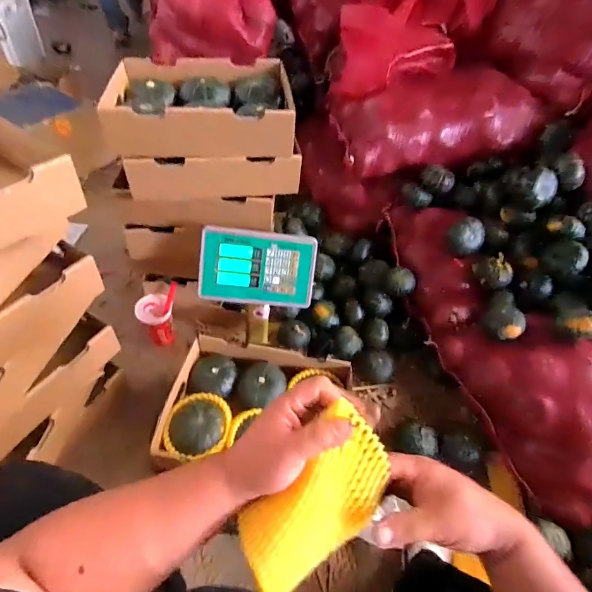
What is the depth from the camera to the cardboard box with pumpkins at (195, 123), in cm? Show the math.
Opposite edges: (97, 109), (295, 109)
Physical span across the line of sight ≈ 40.7 cm
Span in pixels = 295 - 97 = 198 px
Focal length ≈ 370 px
Distance from the camera = focal length · physical span / span in pixels = 370 · 40.7 / 198 = 76.1 cm
